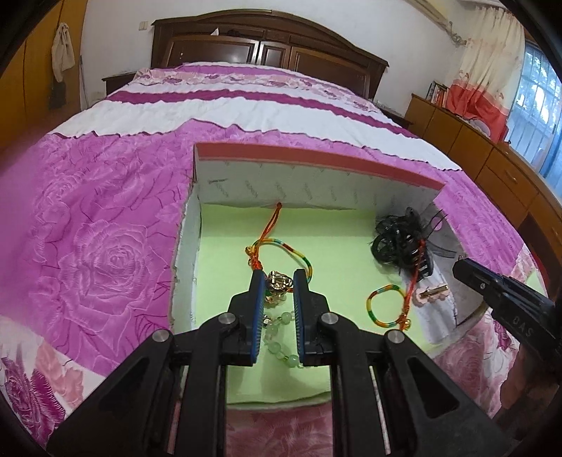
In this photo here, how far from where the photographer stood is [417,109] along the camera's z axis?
1.632 meters

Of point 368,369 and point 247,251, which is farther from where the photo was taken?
point 247,251

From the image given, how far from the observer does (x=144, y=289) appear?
0.455 feet

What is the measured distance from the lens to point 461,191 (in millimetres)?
465

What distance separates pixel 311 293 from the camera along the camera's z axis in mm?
97

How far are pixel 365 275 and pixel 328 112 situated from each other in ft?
2.095

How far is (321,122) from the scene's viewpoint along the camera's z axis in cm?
53.9

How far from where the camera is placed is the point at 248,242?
0.193 metres

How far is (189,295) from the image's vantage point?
0.454ft

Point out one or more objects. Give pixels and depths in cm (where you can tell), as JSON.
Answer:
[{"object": "small gold metal charm", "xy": [278, 282]}, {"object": "green-lined pink cardboard box", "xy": [316, 162], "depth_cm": 17.0}, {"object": "multicoloured cord bracelet", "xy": [281, 246]}]

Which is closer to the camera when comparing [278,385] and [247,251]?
[278,385]

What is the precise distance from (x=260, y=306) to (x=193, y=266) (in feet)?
0.306

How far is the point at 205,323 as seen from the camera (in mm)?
74

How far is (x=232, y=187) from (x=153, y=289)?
0.349 ft

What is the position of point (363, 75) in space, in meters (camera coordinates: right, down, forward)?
(0.754, -1.313, 1.459)

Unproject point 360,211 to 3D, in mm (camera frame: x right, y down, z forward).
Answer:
(91, -14, 226)

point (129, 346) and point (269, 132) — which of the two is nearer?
point (129, 346)

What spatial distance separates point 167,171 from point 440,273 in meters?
0.366
